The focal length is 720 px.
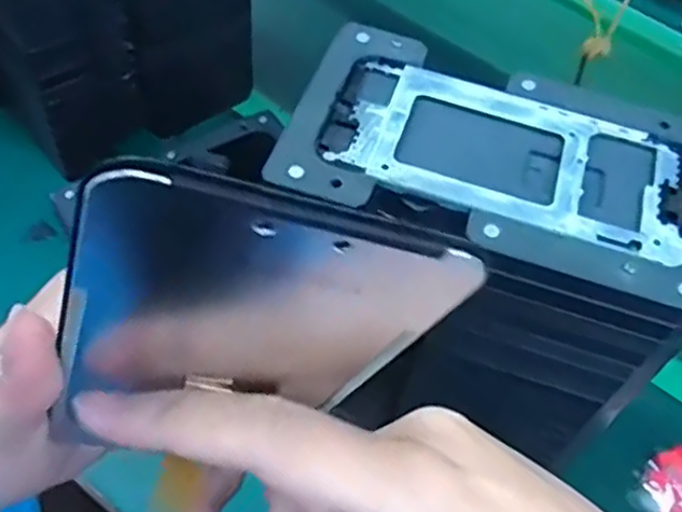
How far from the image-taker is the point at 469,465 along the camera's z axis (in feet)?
0.62

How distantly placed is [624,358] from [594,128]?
0.345ft

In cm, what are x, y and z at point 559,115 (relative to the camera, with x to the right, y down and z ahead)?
(10.1, -6.5, 33.3)

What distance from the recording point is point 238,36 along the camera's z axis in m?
0.59

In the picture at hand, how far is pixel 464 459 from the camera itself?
18.9cm

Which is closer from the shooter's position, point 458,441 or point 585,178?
point 458,441

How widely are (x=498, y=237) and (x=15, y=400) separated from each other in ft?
0.60

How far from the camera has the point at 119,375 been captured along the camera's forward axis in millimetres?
188

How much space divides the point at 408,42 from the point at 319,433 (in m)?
0.23

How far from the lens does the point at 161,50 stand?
552mm

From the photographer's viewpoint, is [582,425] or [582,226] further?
[582,425]

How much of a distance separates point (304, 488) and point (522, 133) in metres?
0.21

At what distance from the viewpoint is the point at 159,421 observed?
17.6 centimetres

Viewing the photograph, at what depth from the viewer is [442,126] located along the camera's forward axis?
327 mm

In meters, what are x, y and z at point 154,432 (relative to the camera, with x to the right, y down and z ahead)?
(-0.045, 0.043, 0.176)

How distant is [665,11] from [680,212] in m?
0.63

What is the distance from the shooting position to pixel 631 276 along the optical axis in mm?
277

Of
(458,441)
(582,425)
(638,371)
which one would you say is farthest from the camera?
(582,425)

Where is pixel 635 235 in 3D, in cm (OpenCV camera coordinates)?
(12.2, -0.8, 29.5)

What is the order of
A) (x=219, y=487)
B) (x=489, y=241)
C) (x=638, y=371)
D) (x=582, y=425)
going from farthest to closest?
(x=582, y=425) > (x=638, y=371) > (x=489, y=241) > (x=219, y=487)

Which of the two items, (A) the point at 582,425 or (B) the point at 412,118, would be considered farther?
(A) the point at 582,425

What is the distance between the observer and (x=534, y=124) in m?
0.33

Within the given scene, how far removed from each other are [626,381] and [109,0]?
444 mm
